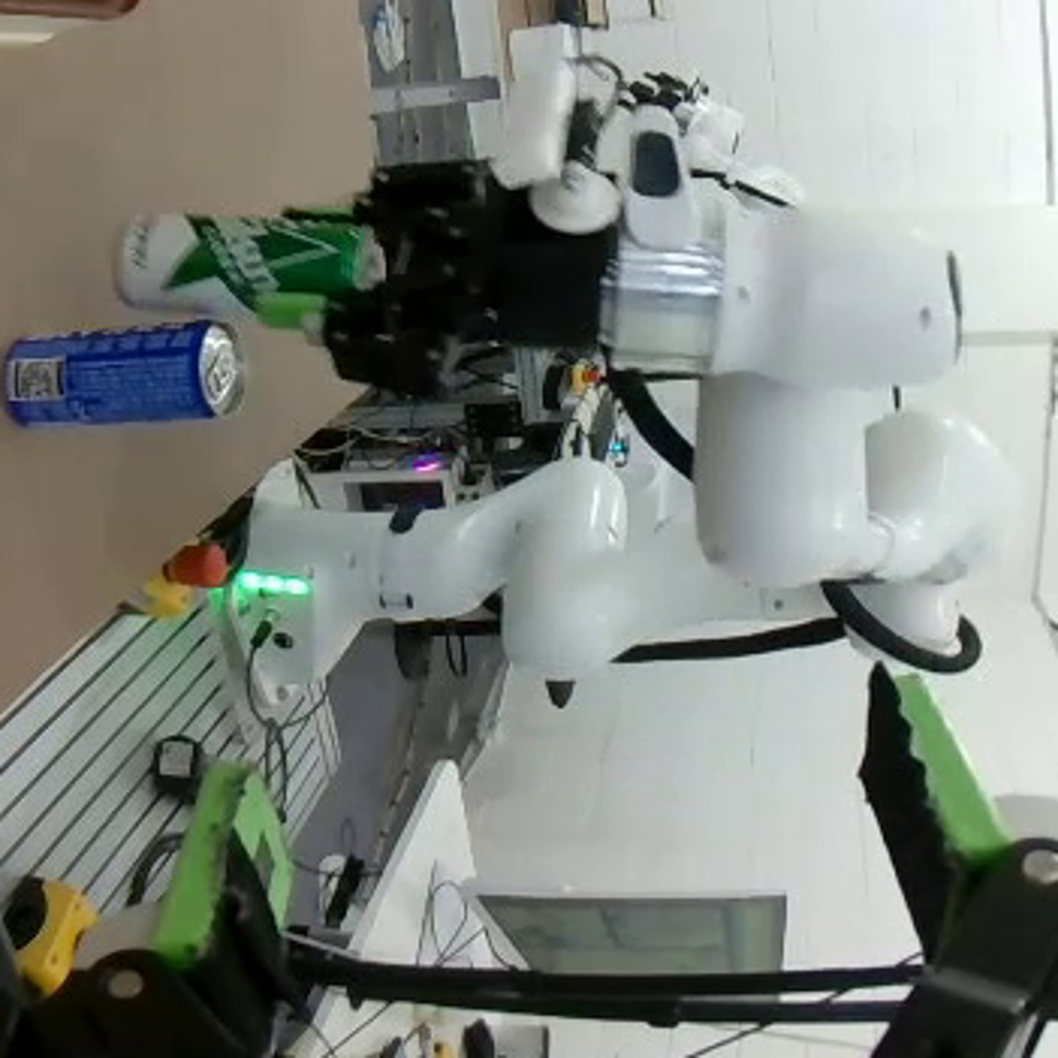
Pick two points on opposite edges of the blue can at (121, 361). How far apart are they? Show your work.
Actual size ≈ 4.8 cm
Edge pixels: (120, 329), (125, 419)
Size in the image = √((125 - 120)² + (419 - 329)²) = 90 px
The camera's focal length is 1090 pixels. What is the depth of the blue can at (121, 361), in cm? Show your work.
Depth = focal length · actual size / size in the image = 1090 · 4.8 / 90 = 58.1 cm
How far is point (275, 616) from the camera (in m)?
1.089
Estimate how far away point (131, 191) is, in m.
0.697
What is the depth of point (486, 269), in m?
0.521
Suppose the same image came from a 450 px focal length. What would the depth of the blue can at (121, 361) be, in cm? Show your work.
Depth = focal length · actual size / size in the image = 450 · 4.8 / 90 = 24.0 cm
